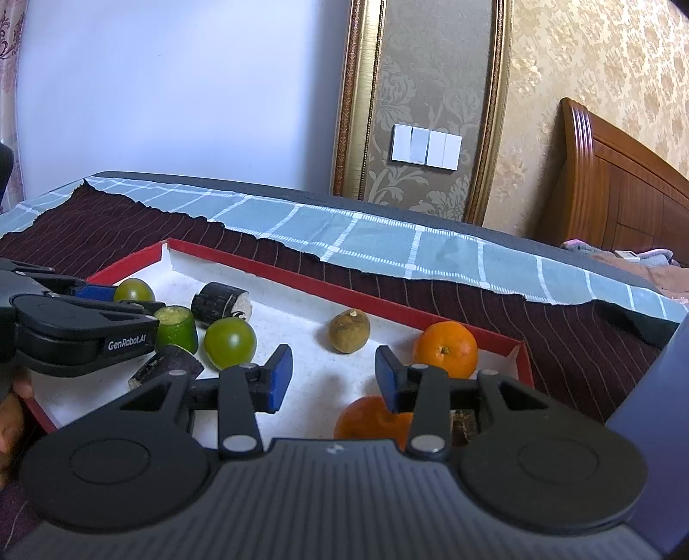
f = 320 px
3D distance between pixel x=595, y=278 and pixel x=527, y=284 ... 153mm.
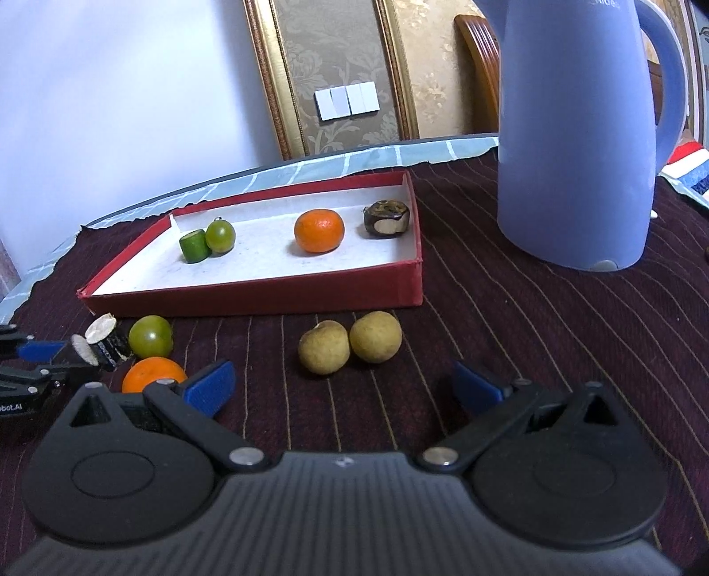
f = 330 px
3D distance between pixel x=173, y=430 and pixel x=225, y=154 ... 1021mm.
